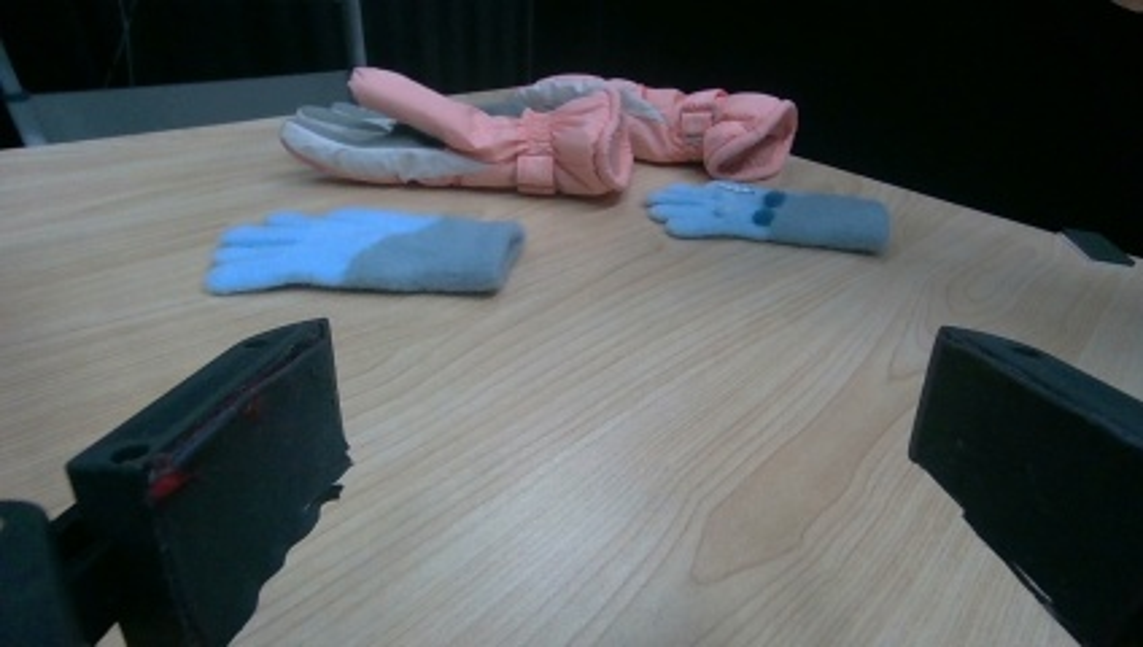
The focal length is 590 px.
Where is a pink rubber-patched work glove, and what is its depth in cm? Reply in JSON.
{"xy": [729, 130], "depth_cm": 38.4}
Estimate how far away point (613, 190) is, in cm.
33.8
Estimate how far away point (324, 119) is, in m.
0.35
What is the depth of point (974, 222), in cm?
37.7
